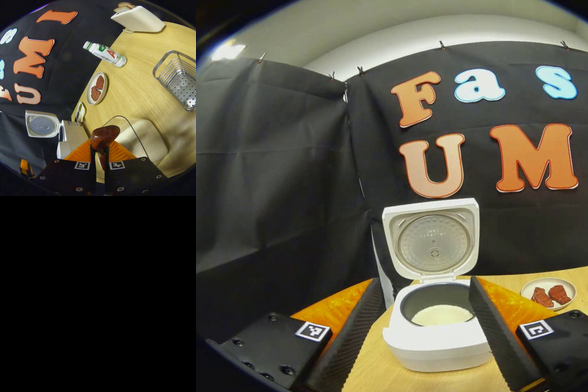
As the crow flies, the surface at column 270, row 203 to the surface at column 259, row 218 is 3 inches.
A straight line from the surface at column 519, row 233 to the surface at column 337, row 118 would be 47 inches long.
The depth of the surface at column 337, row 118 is 41 inches.
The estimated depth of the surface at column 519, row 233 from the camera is 25 inches.
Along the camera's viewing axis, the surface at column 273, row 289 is 21 inches out.
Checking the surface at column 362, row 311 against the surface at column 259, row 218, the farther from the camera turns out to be the surface at column 259, row 218.
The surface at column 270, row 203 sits 24 inches from the camera.
